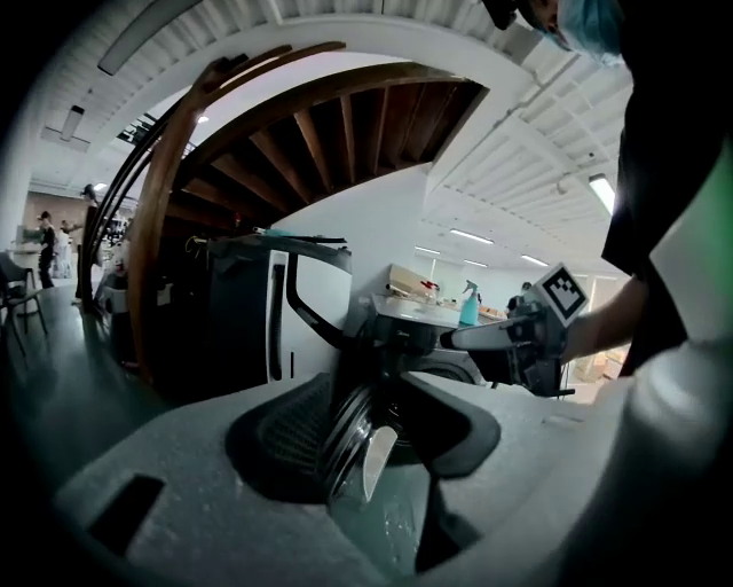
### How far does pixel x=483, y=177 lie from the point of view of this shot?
76.0 in

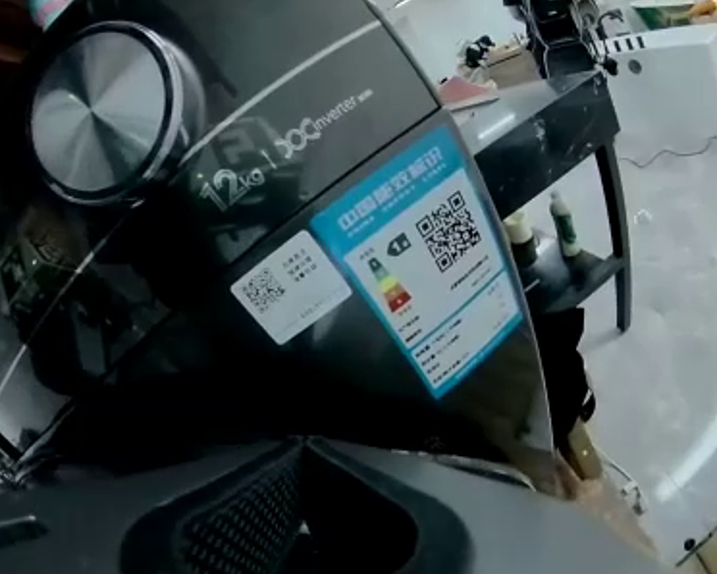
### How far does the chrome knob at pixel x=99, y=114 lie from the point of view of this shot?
2.5 in

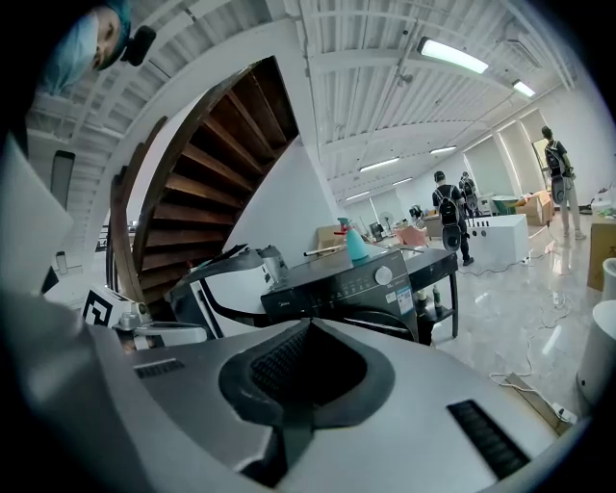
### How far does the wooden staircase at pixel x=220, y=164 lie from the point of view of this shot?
48.3 in

